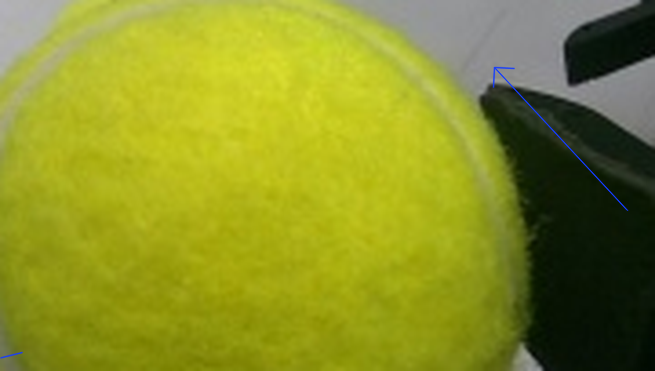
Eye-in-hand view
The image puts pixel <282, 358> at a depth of 7.7 cm.
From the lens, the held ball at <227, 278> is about 7.6 cm away.
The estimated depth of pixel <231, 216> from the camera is 7.6 cm.
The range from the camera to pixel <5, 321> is 7.7 cm.
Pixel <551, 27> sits 46.3 cm from the camera.
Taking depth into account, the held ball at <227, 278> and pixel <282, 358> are 0.9 cm apart.
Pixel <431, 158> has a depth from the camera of 8.8 cm.
